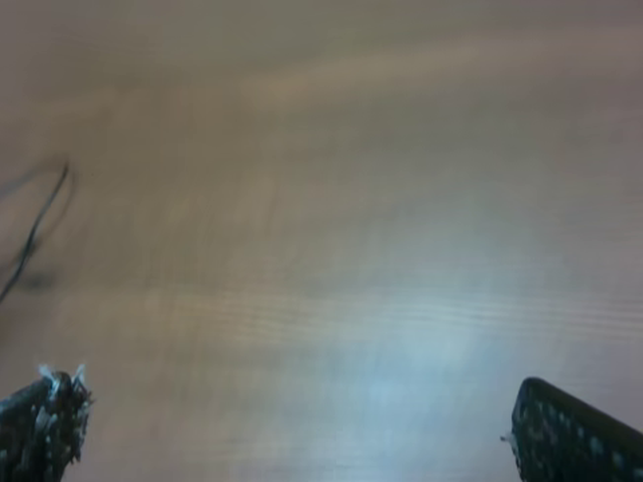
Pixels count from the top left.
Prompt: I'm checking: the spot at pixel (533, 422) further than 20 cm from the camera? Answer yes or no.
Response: no

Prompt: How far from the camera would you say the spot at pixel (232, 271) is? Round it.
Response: The camera is 56 cm from the spot at pixel (232, 271).

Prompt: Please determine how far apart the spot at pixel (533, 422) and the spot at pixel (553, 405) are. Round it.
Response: Around 1 cm.

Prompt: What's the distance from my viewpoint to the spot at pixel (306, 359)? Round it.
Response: I'd estimate 49 cm.

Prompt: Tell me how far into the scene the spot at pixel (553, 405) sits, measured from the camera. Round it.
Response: Its depth is about 8 cm.

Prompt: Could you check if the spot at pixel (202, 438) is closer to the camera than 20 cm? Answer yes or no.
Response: no

